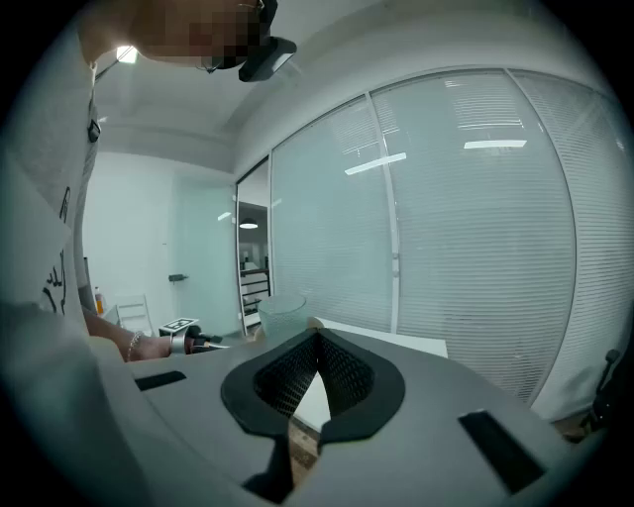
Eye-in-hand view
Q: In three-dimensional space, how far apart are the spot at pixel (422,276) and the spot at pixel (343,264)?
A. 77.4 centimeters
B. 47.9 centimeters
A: B
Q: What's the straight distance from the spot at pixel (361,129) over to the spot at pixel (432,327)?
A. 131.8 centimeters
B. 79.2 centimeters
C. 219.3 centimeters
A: A
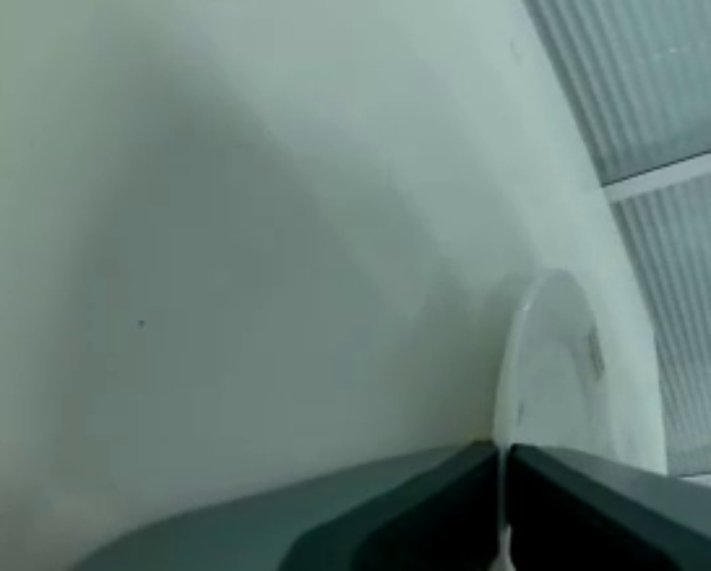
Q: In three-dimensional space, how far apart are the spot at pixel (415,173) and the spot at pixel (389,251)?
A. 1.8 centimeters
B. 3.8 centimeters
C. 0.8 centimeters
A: B
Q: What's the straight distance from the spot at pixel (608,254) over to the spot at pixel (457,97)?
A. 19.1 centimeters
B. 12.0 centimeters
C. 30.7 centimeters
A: C
